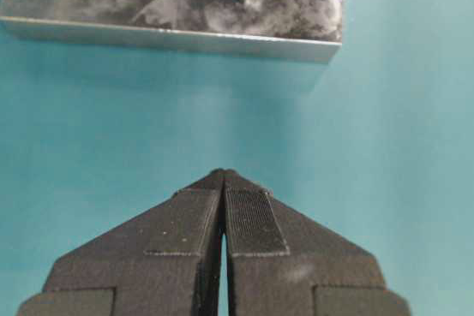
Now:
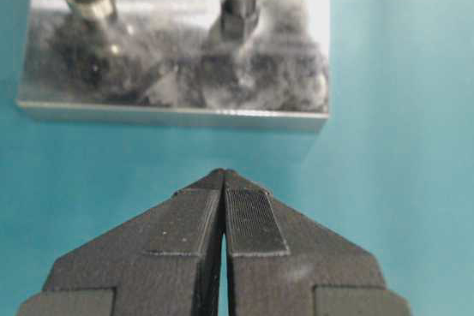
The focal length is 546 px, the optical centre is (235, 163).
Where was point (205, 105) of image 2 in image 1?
[206, 27]
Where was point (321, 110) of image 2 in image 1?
[334, 38]
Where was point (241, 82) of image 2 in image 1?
[247, 3]
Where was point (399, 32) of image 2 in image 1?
out of view
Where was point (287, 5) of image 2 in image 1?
out of view
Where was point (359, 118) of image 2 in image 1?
[372, 48]
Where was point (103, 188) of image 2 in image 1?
[94, 115]
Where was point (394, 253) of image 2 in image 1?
[401, 194]
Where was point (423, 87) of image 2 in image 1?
[443, 17]
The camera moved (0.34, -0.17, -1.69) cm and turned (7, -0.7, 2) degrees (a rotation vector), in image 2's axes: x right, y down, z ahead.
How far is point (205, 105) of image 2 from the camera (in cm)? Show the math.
In image 1: (206, 27)
Lens distortion: small
With the camera's turn undone = (206, 27) rotated by (-7, 0.7, -2) degrees = (210, 97)
Parallax in y = 97 - 105 = -8 px, too small to triangulate
Depth by eye ~ 25.2 cm
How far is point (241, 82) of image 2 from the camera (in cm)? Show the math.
In image 1: (247, 3)
Lens distortion: small
With the camera's turn undone = (247, 3) rotated by (-7, 0.7, -2) degrees = (249, 73)
Parallax in y = 73 - 82 = -9 px, too small to triangulate
Depth by eye ~ 25.5 cm
